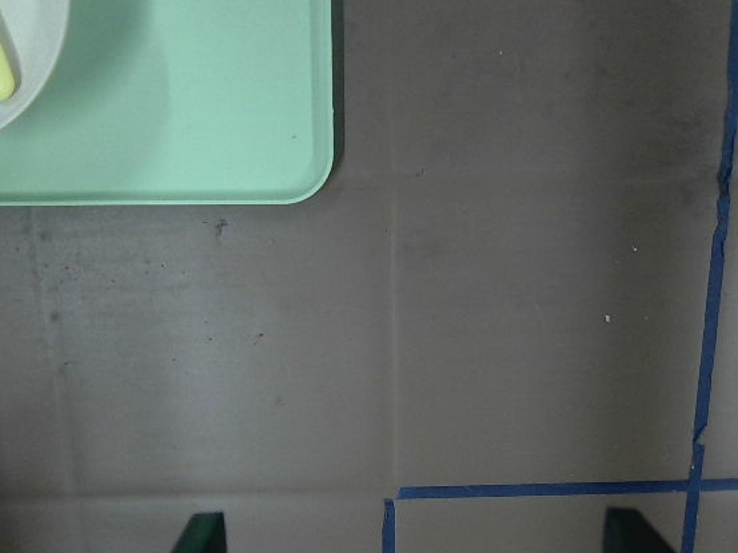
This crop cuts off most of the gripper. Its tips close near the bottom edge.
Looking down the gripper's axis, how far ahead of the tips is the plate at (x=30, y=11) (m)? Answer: Something like 0.265 metres.
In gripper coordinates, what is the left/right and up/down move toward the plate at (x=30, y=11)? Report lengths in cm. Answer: Move 23.4 centimetres left and 22.6 centimetres up.
